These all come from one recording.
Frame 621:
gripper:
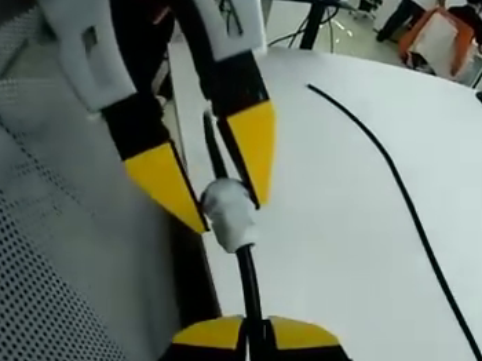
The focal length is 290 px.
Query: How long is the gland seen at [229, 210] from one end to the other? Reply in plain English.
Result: My estimate is 31 millimetres.
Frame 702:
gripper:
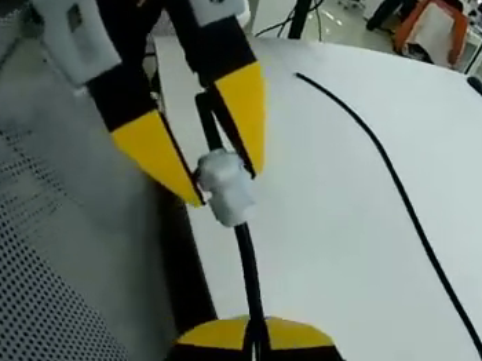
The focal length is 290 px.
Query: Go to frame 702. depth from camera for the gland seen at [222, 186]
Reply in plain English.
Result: Its depth is about 118 millimetres.
